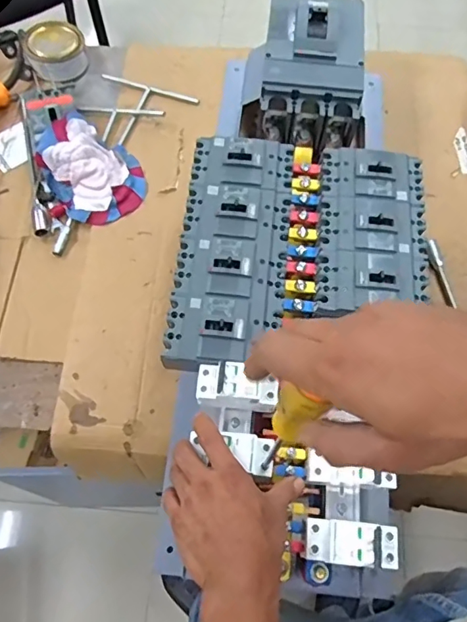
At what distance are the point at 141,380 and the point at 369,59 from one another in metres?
0.70

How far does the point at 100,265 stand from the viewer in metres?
0.74

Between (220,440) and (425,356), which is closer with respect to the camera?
(425,356)

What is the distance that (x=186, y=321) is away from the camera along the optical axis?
0.54 metres

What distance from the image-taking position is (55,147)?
749 millimetres

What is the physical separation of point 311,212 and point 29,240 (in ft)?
1.44

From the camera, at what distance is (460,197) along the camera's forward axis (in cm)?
78.3

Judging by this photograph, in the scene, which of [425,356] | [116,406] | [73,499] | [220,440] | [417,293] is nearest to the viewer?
[425,356]

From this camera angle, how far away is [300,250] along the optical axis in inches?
23.85

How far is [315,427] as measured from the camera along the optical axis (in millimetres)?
274

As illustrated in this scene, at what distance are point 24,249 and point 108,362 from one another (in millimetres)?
235

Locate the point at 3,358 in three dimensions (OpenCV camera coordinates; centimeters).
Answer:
(-32.0, 6.5, 68.4)

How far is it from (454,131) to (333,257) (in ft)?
1.42

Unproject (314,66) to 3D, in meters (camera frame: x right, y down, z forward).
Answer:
(0.113, -0.341, 0.687)

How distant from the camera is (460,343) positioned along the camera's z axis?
0.23 m

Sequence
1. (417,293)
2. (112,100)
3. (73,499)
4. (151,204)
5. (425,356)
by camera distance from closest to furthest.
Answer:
(425,356)
(417,293)
(151,204)
(112,100)
(73,499)

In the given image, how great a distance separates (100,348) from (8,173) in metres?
0.35

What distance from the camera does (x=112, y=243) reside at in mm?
754

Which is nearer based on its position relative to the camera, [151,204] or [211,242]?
[211,242]

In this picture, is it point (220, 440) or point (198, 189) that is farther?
point (198, 189)

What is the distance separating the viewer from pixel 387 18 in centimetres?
208.1

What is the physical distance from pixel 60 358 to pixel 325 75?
1.764 ft

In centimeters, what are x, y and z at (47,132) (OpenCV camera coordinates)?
(-28.4, -27.2, 75.0)
